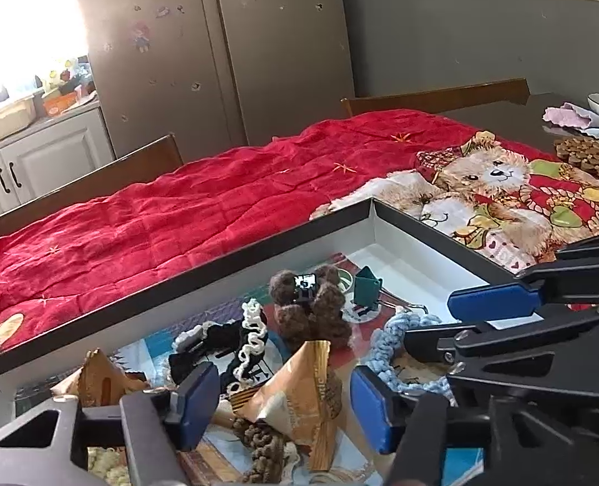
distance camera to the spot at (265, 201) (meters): 0.432
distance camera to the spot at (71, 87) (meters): 1.506
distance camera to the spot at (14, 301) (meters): 0.345
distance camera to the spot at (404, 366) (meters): 0.217
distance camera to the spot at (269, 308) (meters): 0.264
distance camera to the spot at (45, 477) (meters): 0.054
